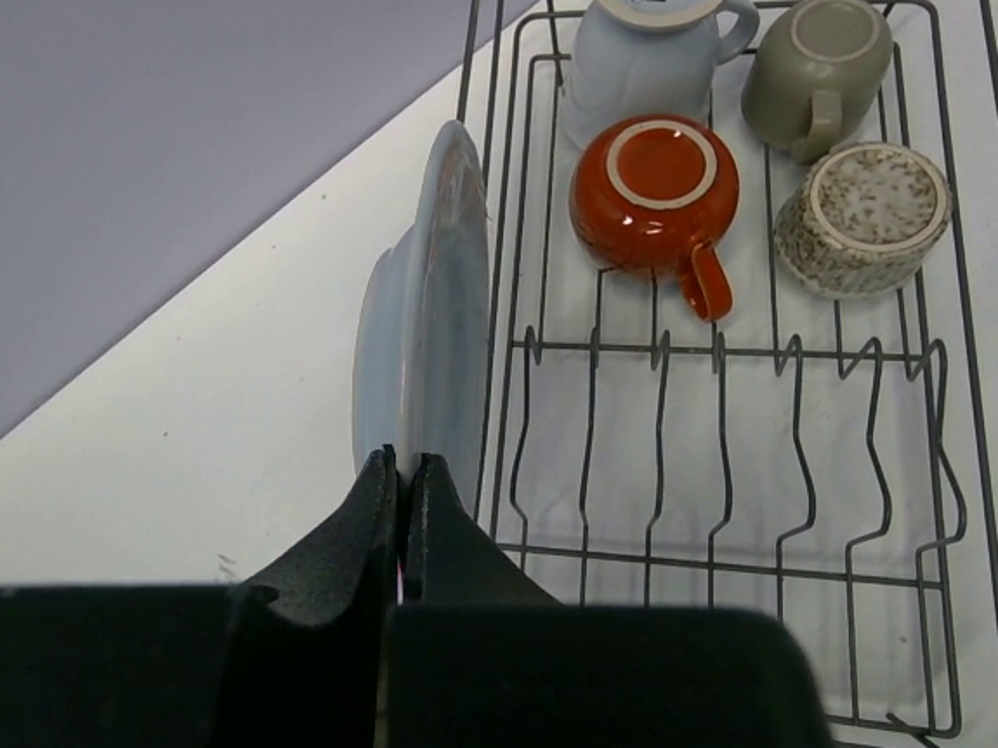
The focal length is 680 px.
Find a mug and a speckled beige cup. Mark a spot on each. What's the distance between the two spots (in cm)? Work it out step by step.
Mug: pixel (656, 181), depth: about 32.1 cm
Speckled beige cup: pixel (868, 212), depth: about 31.9 cm
Offset across the image: about 10.1 cm
Depth offset = 32.1 - 31.9 = 0.2 cm
Distance = sqrt(offset across the image^2 + depth offset^2) = sqrt(10.1^2 + 0.2^2) = 10.1 cm
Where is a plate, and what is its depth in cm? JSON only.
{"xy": [420, 351], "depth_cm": 14.4}
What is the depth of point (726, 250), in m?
0.389
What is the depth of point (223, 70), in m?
0.348
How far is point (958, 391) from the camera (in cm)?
34.8
